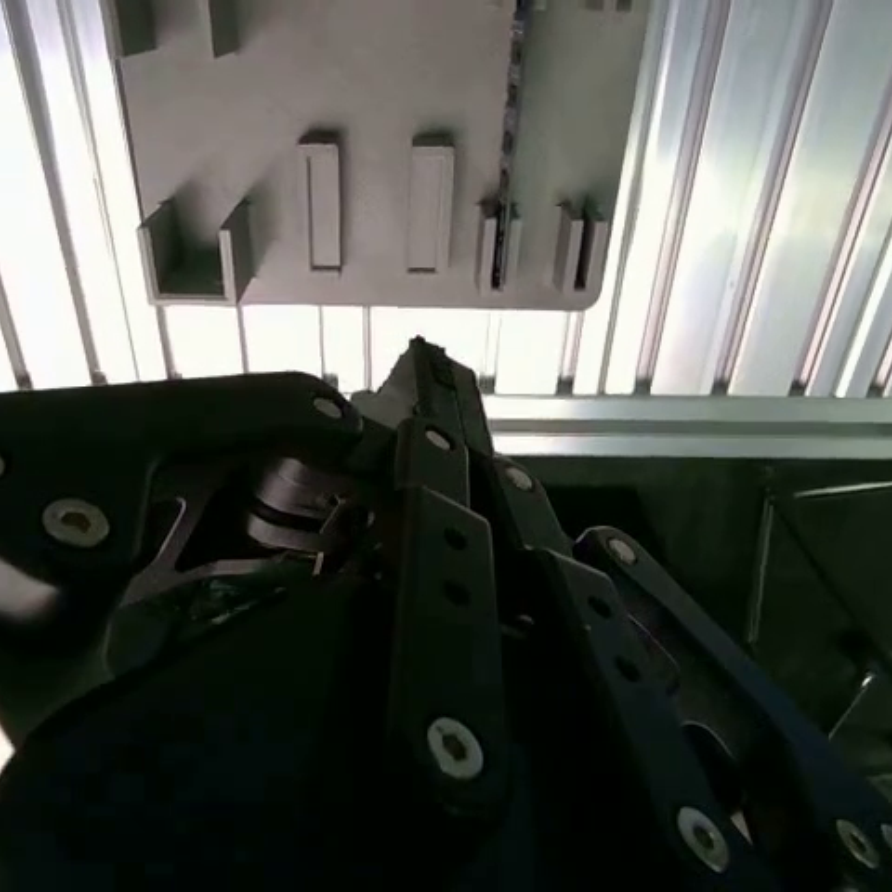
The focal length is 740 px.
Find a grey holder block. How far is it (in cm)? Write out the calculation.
Location: (194, 274)
Edge pixels: (144, 251), (251, 251)
Span in the image = 251 - 144 = 107 px
Actual span ≈ 4.5 cm
Distance from the camera = focal length × actual span / span in the image = 740 × 4.5 / 107 = 31.1 cm
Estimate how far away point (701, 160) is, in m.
0.314
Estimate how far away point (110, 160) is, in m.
0.322
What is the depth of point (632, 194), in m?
0.322
